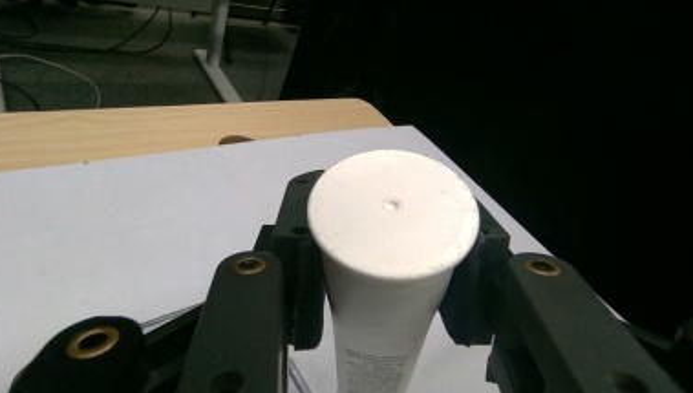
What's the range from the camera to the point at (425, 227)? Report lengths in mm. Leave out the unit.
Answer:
79
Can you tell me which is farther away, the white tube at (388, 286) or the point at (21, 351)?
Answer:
point at (21, 351)
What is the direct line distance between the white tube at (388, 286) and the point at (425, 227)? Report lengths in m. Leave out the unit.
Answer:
0.014
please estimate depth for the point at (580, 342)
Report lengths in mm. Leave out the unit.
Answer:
56
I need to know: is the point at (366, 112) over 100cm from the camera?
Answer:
nope
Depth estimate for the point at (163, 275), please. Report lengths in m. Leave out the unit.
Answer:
0.262
